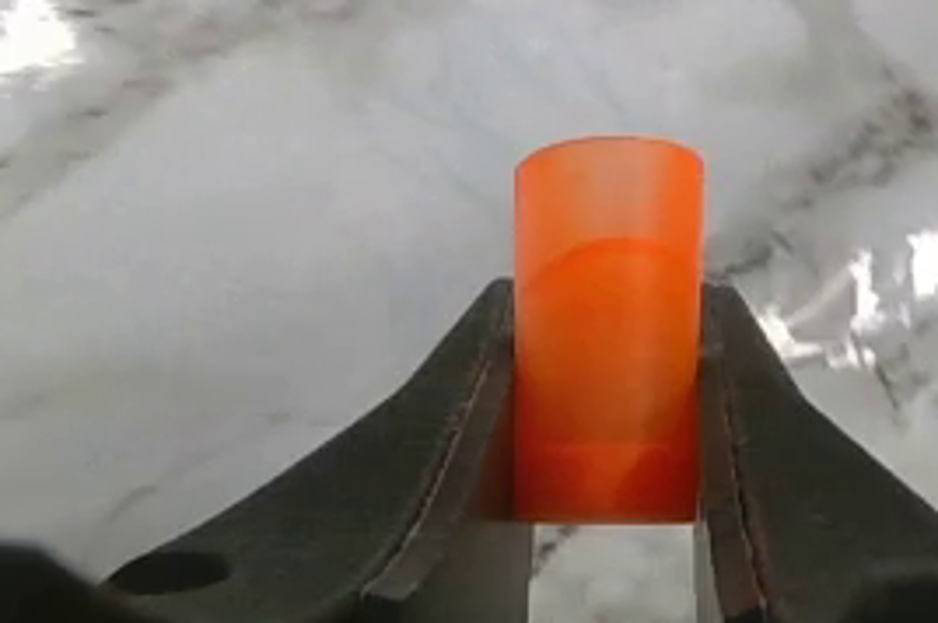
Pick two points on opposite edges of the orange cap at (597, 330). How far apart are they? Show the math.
True size ≈ 1.5 cm
Opposite edges: (517, 329), (699, 332)
Apparent size = √((699 − 517)² + (332 − 329)²) = 182 px
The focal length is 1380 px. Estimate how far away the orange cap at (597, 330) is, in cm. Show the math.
Depth = focal length × true size ÷ apparent size = 1380 × 1.5 ÷ 182 = 11.4 cm
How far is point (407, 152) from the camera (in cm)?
22.1
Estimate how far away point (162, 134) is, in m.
0.21
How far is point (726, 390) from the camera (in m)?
0.11
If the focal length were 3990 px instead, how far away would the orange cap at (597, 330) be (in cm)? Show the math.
Depth = focal length × true size ÷ apparent size = 3990 × 1.5 ÷ 182 = 32.9 cm
